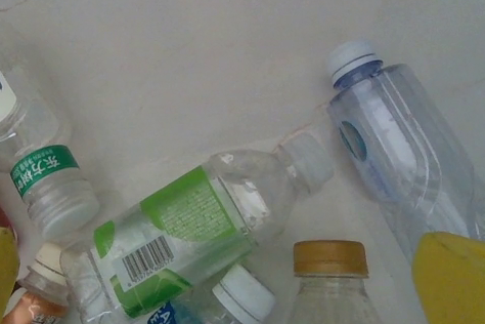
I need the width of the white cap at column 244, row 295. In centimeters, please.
Approx. 2.9 cm

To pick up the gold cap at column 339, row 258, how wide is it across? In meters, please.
Approx. 0.017 m

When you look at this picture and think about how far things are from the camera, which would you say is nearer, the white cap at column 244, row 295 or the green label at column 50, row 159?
The white cap

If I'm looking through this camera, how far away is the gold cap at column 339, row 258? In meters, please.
Approx. 0.213 m

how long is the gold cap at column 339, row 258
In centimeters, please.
Approx. 3.8 cm

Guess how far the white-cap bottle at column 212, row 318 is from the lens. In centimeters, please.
Approx. 20.8 cm

